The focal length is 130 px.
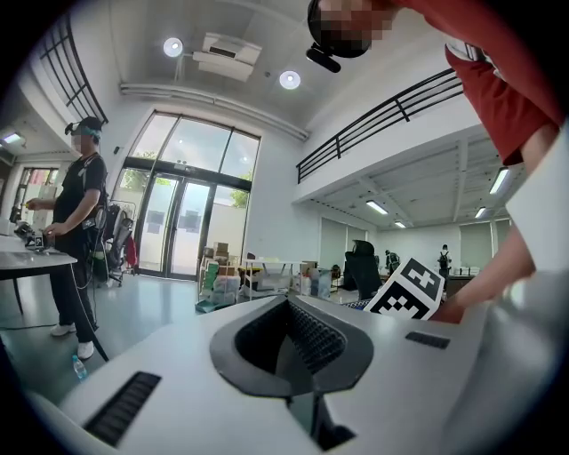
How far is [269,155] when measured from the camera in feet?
12.062

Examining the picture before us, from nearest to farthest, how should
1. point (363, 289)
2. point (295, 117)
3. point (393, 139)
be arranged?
point (363, 289), point (393, 139), point (295, 117)

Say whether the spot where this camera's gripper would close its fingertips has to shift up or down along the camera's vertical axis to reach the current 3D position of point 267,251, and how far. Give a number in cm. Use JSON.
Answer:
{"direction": "down", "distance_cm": 49.2}

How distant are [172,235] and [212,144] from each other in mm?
2676

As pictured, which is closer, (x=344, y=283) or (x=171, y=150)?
(x=171, y=150)

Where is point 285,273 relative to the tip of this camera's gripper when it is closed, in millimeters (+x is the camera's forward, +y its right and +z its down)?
(3118, 34, 1013)

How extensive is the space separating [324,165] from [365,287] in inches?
116.63

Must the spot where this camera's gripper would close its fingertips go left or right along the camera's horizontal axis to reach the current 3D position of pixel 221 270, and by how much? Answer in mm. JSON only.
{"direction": "left", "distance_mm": 1058}

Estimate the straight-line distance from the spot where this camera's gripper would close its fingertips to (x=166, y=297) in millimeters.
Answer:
2641

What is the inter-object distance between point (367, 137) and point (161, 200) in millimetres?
4635

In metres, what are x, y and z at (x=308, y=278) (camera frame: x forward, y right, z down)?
(3.354, 0.620, 1.262)

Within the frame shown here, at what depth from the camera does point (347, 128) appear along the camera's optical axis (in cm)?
240.6

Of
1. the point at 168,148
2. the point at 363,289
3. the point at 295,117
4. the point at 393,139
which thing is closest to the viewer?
the point at 363,289

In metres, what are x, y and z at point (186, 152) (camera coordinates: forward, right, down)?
(2.820, -2.595, -2.068)

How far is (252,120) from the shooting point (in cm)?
344.8

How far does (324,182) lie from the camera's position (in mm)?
2767

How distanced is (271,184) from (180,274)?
3.265 meters

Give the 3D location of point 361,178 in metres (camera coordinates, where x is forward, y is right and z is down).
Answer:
(2.366, 1.532, -1.033)

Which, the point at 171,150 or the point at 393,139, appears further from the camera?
the point at 171,150

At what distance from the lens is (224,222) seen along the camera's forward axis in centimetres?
323.8

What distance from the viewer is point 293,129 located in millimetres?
3739

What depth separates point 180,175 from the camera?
2722 millimetres

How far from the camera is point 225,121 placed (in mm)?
3206

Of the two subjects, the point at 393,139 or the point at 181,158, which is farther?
the point at 181,158

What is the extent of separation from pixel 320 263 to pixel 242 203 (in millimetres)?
3140

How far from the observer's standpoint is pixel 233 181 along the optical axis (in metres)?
3.375

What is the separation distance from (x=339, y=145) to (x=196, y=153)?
3.601 m
